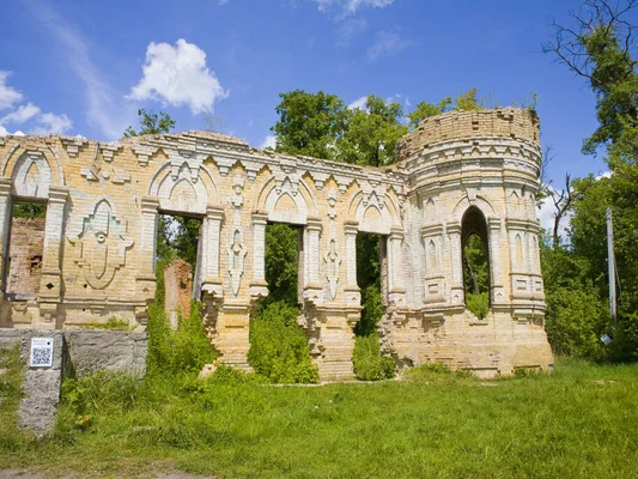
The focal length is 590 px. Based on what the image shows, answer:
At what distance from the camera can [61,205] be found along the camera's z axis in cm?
1202

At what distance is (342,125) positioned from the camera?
2904cm

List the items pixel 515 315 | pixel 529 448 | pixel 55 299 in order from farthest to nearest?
pixel 515 315, pixel 55 299, pixel 529 448

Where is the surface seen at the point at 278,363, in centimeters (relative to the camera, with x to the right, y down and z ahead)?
(-94, 286, 1359)

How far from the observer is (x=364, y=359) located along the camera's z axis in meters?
14.9

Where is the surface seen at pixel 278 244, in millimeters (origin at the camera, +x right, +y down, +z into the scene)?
(-1699, 224, 24595)

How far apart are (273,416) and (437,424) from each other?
2267mm

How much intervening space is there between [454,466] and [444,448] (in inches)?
28.4

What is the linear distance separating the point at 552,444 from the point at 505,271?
8.65 meters

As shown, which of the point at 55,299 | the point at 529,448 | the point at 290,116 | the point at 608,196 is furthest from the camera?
the point at 290,116

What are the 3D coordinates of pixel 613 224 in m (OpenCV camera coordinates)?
(10.80, -0.55, 21.72)

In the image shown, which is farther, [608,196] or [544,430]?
[608,196]

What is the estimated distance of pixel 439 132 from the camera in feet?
51.4

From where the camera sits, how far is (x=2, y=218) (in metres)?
11.5

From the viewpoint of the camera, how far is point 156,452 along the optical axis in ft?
20.3

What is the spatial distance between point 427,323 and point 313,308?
312 cm

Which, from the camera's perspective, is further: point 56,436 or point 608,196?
point 608,196

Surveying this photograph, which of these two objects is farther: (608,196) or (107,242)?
(608,196)

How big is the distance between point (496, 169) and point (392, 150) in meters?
11.9

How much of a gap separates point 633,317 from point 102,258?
52.1 ft

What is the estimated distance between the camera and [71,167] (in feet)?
40.5

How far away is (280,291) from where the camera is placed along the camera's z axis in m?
25.0

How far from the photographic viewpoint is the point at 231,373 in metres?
12.4
